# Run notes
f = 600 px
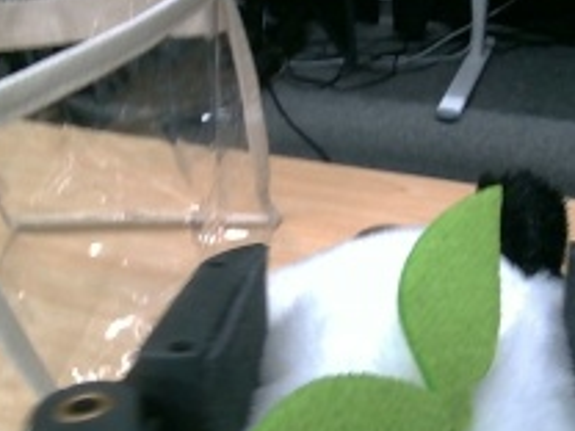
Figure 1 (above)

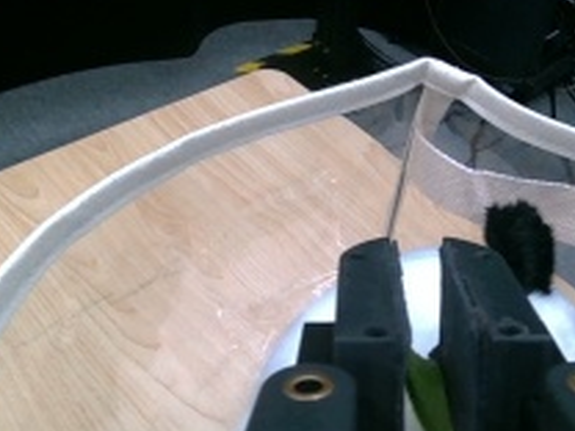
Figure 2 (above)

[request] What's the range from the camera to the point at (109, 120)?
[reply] ~152.4 cm
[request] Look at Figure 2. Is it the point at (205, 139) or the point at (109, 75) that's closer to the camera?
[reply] The point at (205, 139)
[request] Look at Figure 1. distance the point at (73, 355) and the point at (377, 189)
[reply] ~23.5 cm
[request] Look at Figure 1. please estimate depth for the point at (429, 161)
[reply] ~152.7 cm
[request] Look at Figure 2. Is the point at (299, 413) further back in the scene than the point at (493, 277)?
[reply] No
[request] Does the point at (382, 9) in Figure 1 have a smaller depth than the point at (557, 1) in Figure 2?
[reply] No
